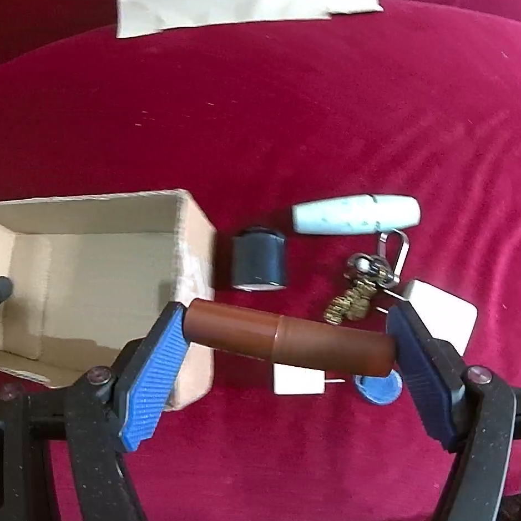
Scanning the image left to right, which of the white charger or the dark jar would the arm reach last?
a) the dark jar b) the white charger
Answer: b
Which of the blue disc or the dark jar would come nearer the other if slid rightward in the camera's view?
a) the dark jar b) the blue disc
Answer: a
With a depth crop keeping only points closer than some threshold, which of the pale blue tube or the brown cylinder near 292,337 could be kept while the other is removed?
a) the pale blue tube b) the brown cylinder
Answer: b
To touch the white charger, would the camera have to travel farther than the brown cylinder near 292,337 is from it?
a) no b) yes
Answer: b
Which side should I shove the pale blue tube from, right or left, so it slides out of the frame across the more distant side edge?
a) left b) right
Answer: b
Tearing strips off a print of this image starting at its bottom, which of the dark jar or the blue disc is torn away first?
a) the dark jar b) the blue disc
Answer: b
